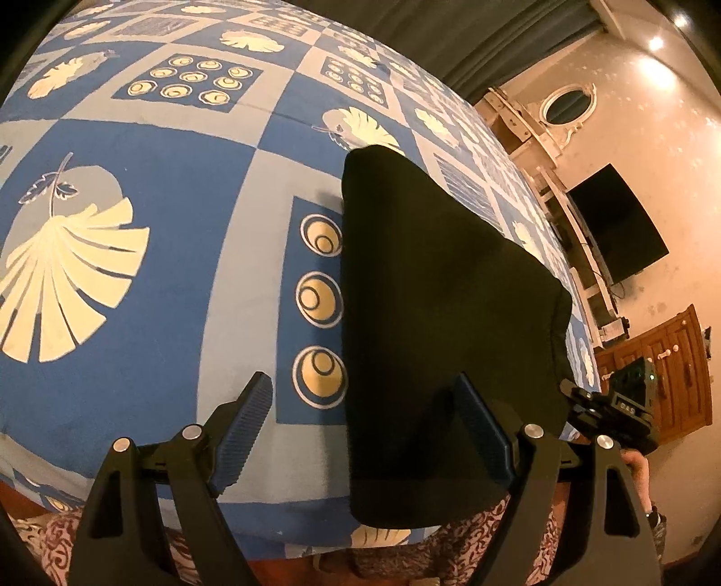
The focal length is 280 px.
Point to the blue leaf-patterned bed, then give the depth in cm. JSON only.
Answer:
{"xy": [189, 217], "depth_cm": 14.0}

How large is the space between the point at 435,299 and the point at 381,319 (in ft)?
0.121

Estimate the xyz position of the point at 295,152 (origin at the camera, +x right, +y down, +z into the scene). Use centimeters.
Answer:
(-6.0, -13.3, 21.6)

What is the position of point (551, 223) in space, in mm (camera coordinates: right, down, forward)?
(1361, -558, 1584)

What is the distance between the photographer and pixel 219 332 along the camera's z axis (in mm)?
128

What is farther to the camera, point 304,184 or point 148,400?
point 304,184

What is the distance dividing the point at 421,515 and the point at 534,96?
366.5cm

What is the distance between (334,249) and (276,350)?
0.286ft

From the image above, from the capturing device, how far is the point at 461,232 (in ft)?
0.608

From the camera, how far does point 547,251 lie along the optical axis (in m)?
0.610

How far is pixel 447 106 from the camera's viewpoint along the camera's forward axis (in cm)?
76.8

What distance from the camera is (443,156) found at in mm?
434

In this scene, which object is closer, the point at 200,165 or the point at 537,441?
the point at 537,441

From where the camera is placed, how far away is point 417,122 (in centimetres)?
45.3

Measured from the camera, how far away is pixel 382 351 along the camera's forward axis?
0.133m

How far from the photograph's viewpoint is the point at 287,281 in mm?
163

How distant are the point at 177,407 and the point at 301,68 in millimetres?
475

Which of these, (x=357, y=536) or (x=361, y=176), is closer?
(x=357, y=536)
